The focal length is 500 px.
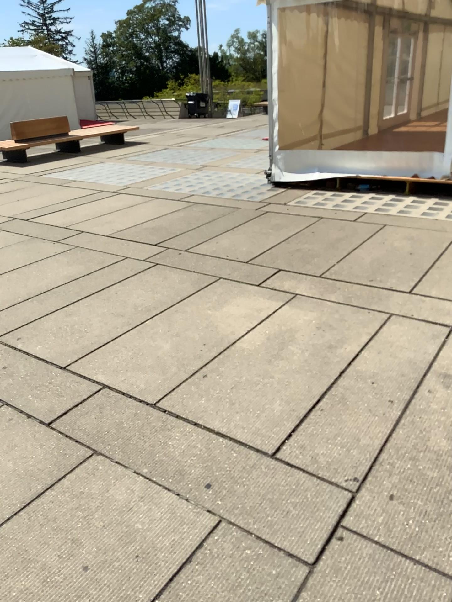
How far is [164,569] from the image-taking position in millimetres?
1790

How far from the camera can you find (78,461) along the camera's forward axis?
2.33 metres

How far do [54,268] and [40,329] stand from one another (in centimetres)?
126

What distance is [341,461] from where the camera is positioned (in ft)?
7.34

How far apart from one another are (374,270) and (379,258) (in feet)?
1.00

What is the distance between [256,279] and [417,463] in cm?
229

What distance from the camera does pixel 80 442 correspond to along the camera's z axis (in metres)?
2.45

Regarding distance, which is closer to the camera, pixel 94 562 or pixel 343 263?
pixel 94 562

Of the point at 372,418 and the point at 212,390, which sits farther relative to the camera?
the point at 212,390

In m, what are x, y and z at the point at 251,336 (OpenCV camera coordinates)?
(0.18, 0.28, 3.37)

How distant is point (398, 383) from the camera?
2.78 meters

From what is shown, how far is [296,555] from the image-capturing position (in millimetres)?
1814

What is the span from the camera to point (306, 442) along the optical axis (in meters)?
2.36

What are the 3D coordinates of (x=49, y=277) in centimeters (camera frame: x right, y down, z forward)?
(-158, -15, 448)

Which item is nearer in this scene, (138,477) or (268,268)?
(138,477)

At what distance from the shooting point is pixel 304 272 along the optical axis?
4375 mm

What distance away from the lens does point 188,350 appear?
3240mm

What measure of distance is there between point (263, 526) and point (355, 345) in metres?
1.53

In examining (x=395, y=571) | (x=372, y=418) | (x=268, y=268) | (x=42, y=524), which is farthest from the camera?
(x=268, y=268)

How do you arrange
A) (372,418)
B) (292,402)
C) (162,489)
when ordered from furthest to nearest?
(292,402)
(372,418)
(162,489)

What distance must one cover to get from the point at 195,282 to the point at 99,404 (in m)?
1.75

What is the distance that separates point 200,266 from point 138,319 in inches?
45.3

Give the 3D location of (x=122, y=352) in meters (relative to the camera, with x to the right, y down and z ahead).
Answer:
(-0.67, 0.38, 3.25)
